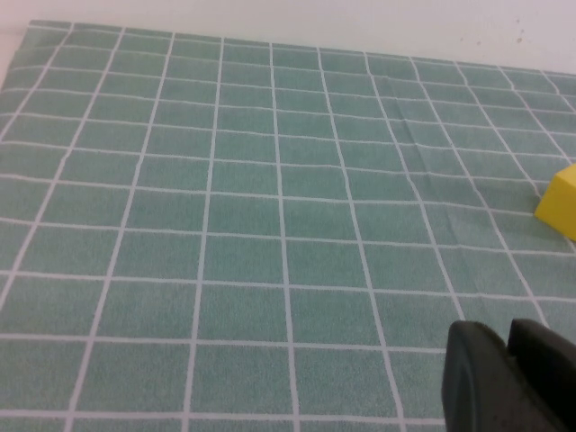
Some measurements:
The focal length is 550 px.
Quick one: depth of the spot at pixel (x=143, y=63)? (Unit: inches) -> 19.1 inches
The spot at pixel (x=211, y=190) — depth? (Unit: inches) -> 14.0 inches
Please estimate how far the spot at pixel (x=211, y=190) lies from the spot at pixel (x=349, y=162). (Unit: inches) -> 4.3 inches
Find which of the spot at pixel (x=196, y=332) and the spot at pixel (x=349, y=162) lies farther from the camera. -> the spot at pixel (x=349, y=162)
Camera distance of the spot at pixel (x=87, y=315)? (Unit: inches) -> 10.5 inches
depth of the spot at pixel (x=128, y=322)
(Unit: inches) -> 10.5 inches
